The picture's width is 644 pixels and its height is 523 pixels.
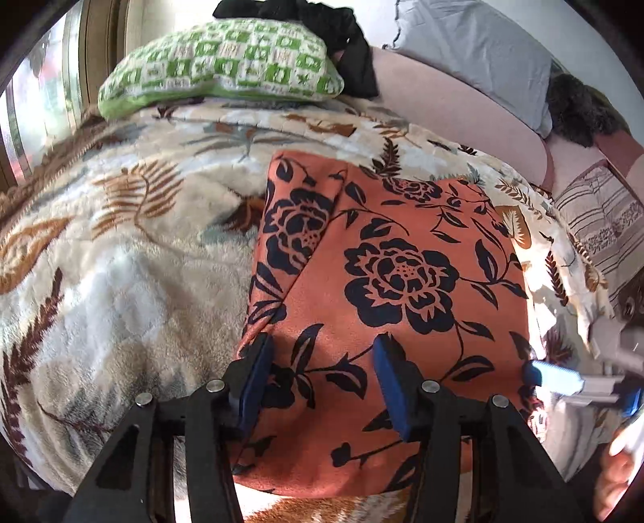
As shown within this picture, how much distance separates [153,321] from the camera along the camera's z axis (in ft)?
0.418

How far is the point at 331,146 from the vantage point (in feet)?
1.089

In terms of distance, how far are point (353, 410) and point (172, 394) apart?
0.329ft

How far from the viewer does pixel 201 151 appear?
0.264 metres

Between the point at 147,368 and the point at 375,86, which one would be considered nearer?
the point at 147,368

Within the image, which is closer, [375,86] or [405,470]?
[405,470]

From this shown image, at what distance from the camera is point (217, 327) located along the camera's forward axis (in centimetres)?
14.3

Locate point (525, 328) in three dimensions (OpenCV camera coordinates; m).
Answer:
(0.162, 0.041, 0.142)

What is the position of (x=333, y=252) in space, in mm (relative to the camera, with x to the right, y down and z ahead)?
(8, -14, 145)

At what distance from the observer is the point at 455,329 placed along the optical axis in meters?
0.128

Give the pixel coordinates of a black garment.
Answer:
[346, 44]

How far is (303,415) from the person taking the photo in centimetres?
9.8

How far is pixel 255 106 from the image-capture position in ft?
1.242

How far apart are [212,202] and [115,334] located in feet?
0.472

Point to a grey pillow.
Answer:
[475,52]

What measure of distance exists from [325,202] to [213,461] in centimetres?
15.6

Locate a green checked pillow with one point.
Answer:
(217,68)

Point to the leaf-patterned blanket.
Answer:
(101, 262)

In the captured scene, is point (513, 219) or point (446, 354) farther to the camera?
point (513, 219)

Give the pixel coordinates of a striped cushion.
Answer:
[604, 225]

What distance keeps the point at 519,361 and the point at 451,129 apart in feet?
1.908

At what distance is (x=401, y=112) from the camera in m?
0.464
